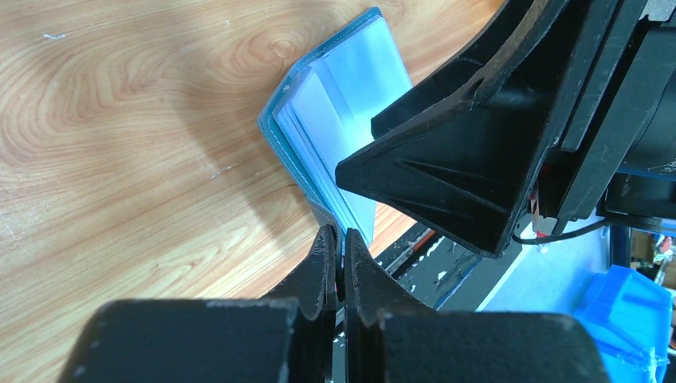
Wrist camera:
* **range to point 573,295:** 613 mm
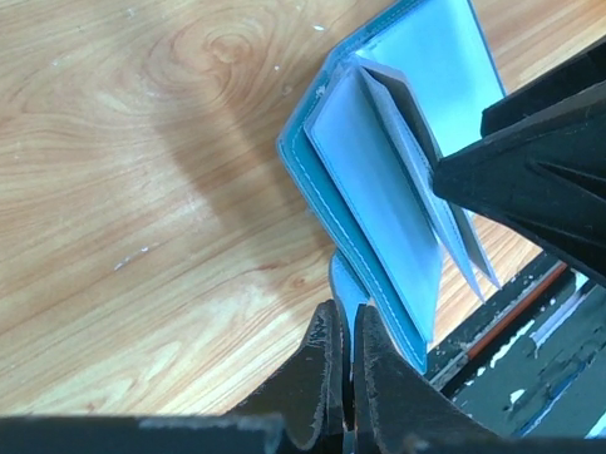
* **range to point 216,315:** 206 mm
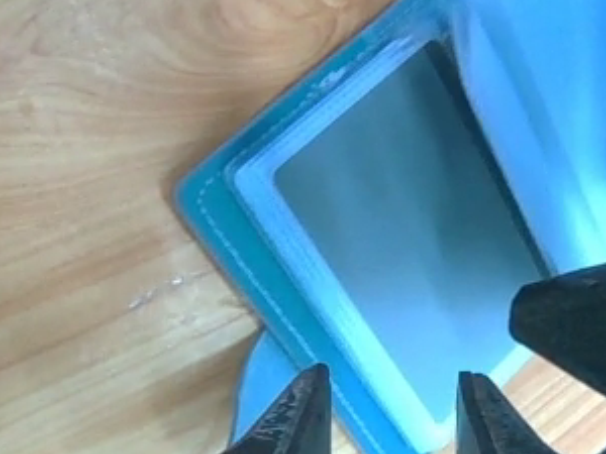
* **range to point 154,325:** 193 mm
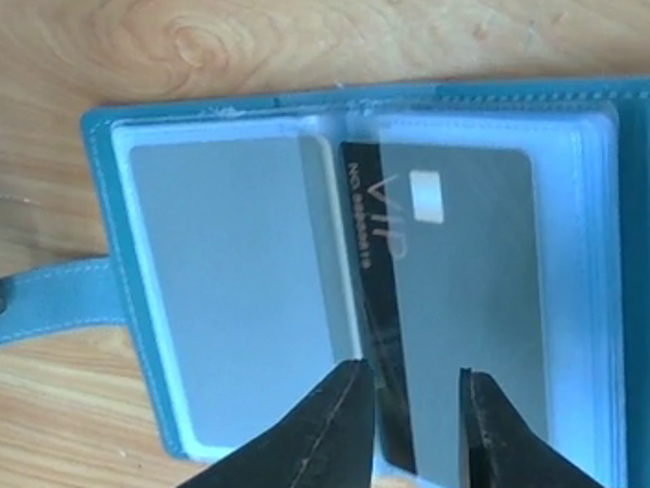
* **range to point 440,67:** 178 mm
